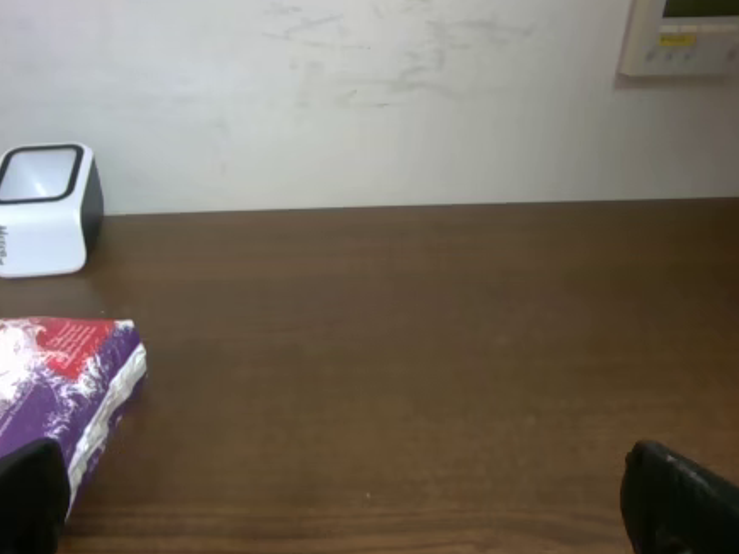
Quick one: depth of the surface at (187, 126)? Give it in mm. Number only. 569
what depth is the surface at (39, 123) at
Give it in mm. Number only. 550
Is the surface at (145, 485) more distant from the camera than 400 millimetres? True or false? false
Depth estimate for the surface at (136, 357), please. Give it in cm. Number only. 33.2
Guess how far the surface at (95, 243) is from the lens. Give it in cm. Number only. 53.2
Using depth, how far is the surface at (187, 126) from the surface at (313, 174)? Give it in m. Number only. 0.143
